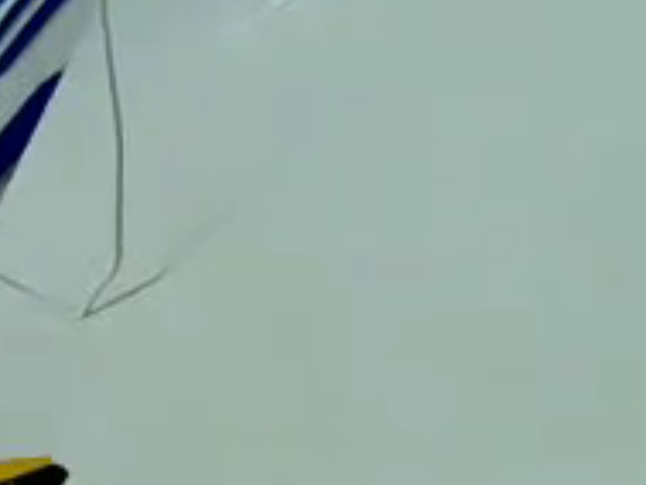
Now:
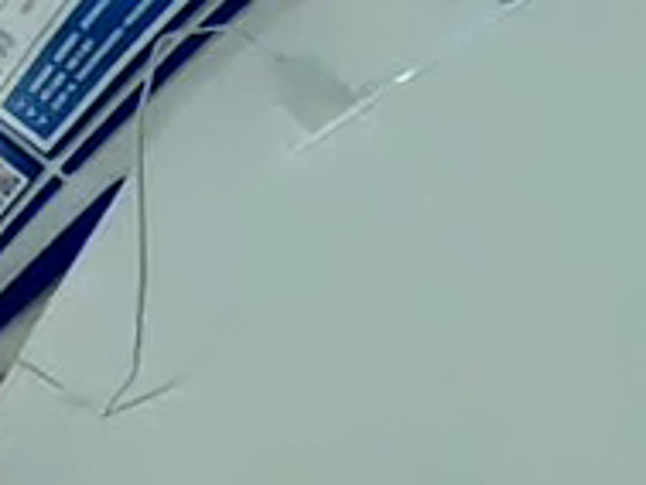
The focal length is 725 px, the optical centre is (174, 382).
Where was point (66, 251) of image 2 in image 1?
[7, 152]
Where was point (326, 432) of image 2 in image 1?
[368, 311]
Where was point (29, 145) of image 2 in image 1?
out of view
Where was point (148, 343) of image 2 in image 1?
[123, 231]
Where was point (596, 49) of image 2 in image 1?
out of view
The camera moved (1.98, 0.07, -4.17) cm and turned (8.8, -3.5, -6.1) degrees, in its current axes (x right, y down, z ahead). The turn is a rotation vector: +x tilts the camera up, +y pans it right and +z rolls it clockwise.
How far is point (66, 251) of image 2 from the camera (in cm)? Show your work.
In image 1: (7, 152)
Lens distortion: too large to triangulate
Depth by eye ≈ 330.1 cm
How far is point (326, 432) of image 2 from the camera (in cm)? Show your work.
In image 1: (368, 311)
Lens distortion: small
With the camera's turn undone = (368, 311) rotated by (-8.8, 3.5, 6.1) degrees = (417, 446)
Disparity in x = 417 - 326 = 91 px
Pixels from centre = 417 - 174 = 243 px
Depth = (focal length · move right - pixels from centre · move ahead) / disparity = (725 · 1.98 - 243 · (-4.17)) / 91 = (1435.5 - (-1013.31)) / 91 = 2448.81 / 91 = 26.9 cm
